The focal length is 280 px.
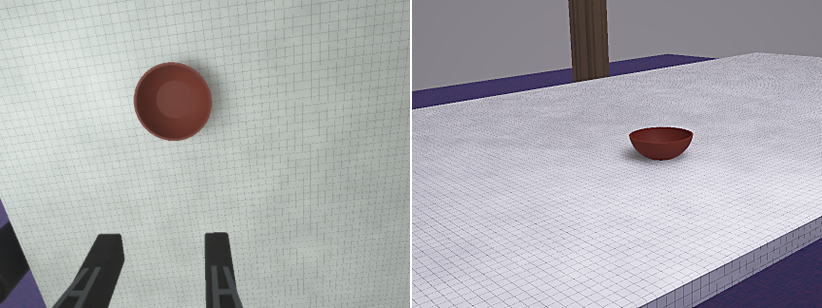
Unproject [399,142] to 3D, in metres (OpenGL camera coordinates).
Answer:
(0.263, 0.015, -0.376)

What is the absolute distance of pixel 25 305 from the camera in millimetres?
1245

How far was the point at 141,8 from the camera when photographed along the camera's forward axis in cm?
31.7

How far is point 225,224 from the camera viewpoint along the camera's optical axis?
0.41 m

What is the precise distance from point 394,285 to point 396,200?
161mm

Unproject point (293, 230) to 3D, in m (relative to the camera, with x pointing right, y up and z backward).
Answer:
(0.135, -0.117, -0.419)

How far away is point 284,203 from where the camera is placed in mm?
403

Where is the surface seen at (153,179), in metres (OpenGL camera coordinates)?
(-0.072, -0.036, -0.387)

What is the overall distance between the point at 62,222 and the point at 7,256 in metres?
0.13

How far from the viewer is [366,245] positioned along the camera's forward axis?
43.0cm

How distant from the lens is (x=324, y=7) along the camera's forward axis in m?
0.32

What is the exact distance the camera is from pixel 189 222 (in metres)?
0.41

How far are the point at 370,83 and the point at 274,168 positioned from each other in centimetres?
15.9

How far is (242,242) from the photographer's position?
0.42m

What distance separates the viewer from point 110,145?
1.212 ft

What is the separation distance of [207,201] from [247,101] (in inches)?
6.01
